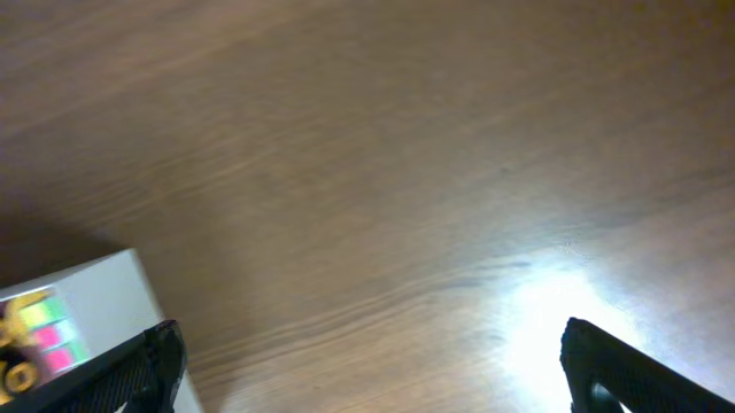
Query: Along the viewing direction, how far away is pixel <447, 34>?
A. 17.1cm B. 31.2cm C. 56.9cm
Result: B.
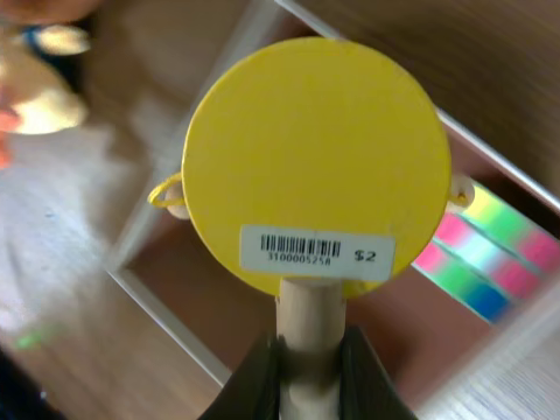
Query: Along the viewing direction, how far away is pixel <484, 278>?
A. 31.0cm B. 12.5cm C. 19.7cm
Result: C.
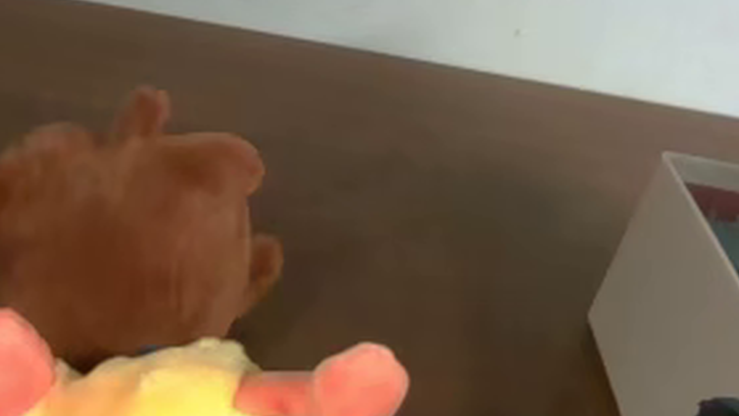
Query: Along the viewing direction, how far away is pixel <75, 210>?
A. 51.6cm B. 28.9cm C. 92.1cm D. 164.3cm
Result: B.
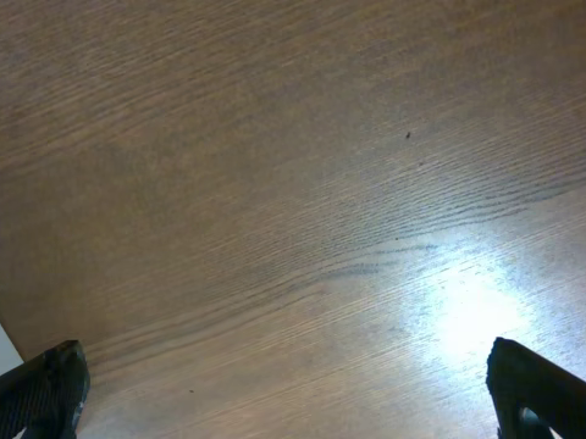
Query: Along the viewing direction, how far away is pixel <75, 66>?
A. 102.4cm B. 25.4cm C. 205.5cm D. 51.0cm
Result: B.
